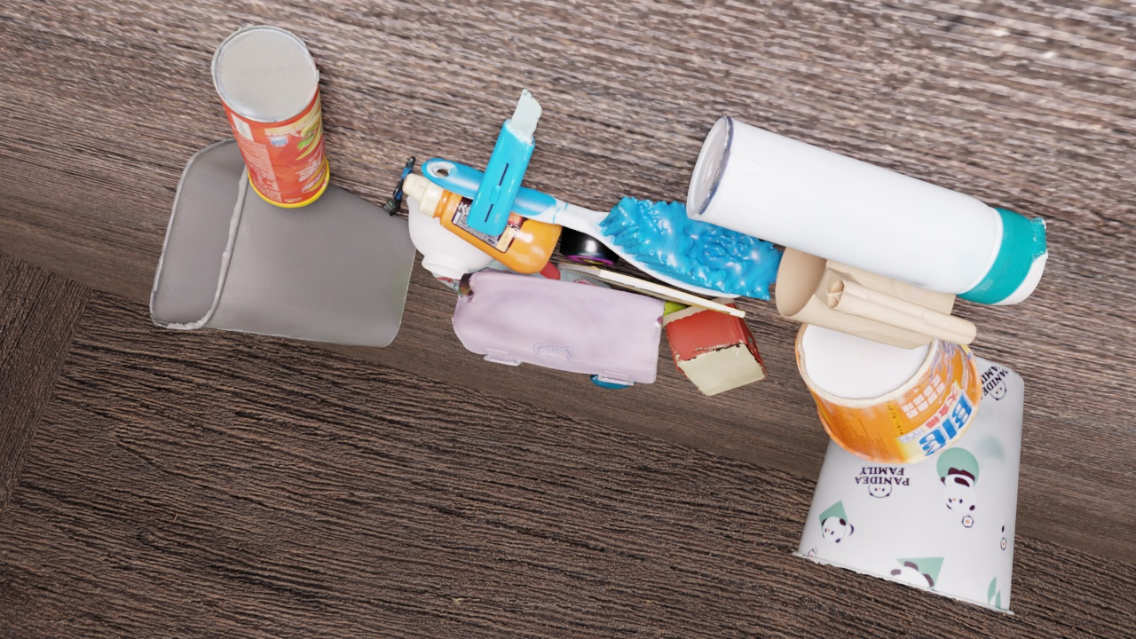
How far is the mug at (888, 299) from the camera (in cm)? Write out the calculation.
Opposite edges: (777, 278), (975, 337)
Real size across the view ≈ 15.1 cm
Apparent size = √((975 - 777)² + (337 - 278)²) = 207 px
Focal length ≈ 810 px
Depth = focal length × real size / apparent size = 810 × 15.1 / 207 = 59.1 cm
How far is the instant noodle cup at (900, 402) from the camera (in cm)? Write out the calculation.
Opposite edges: (804, 383), (981, 383)
Real size across the view ≈ 16.0 cm
Apparent size = 981 - 804 = 177 px
Depth = focal length × real size / apparent size = 810 × 16.0 / 177 = 73.2 cm
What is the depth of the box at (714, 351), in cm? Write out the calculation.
Opposite edges: (691, 306), (719, 393)
Real size across the view ≈ 10.7 cm
Apparent size = √((719 - 691)² + (393 - 306)²) = 91 px
Depth = focal length × real size / apparent size = 810 × 10.7 / 91 = 95.2 cm
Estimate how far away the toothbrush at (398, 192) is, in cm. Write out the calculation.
Opposite edges: (415, 157), (385, 212)
Real size across the view ≈ 6.2 cm
Apparent size = √((415 - 385)² + (212 - 157)²) = 63 px
Depth = focal length × real size / apparent size = 810 × 6.2 / 63 = 79.7 cm
